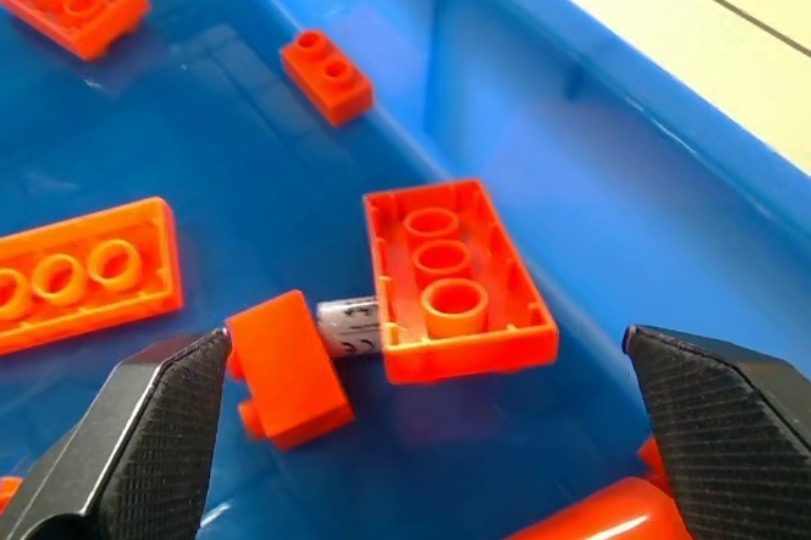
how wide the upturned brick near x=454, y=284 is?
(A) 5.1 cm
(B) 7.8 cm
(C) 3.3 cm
C
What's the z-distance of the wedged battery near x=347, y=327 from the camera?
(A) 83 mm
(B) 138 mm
B
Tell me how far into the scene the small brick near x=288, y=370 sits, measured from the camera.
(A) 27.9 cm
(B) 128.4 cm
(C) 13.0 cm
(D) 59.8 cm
C
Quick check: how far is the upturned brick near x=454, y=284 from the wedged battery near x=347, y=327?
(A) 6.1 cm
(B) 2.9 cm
B
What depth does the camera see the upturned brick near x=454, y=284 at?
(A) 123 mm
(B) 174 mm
A
